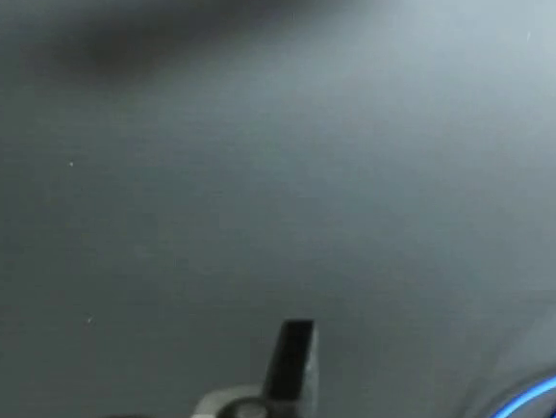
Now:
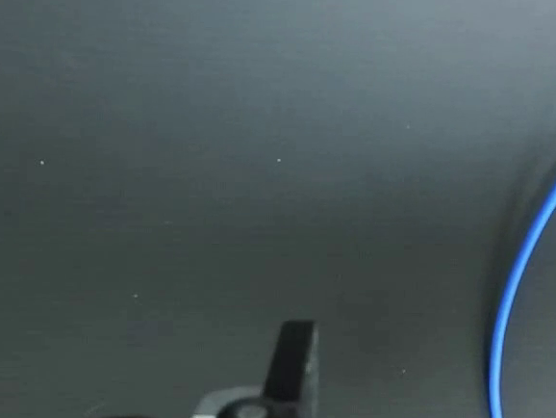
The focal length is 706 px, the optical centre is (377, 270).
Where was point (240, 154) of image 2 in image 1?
[248, 350]
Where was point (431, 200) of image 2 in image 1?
[389, 413]
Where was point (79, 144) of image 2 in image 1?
[119, 317]
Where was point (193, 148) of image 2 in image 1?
[212, 339]
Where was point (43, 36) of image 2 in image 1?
[116, 234]
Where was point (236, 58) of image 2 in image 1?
[264, 282]
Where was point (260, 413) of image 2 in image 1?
on the gripper
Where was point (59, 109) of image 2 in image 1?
[111, 288]
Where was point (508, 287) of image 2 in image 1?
out of view
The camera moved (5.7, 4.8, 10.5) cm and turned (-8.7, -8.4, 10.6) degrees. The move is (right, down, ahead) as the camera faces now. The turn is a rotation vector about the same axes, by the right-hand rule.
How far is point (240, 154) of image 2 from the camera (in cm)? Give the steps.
In image 1: (248, 350)
Lens distortion: small
Without the rotation = (248, 350) rotated by (8.7, 8.4, -10.6) degrees = (360, 255)
Disparity in x = 360 − 240 = 120 px
Pixels from centre = 360 − 377 = -17 px
Depth = (focal length × move right − pixels from centre × move ahead) ÷ disparity = (706 × 5.7 − (-17) × 10.5) ÷ 120 = (4024.2 − (-178.5)) ÷ 120 = 4202.7 ÷ 120 = 35.0 cm
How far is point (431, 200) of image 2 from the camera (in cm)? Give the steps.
In image 1: (389, 413)
Lens distortion: small
Without the rotation = (389, 413) rotated by (8.7, 8.4, -10.6) degrees = (508, 292)
Disparity in y = 292 − 200 = 92 px
Pixels from centre = 292 − 270 = 22 px
Depth = (focal length × move down − pixels from centre × move ahead) ÷ disparity = (706 × 4.8 − 22 × 10.5) ÷ 92 = (3388.8 − 231) ÷ 92 = 3157.8 ÷ 92 = 34.3 cm
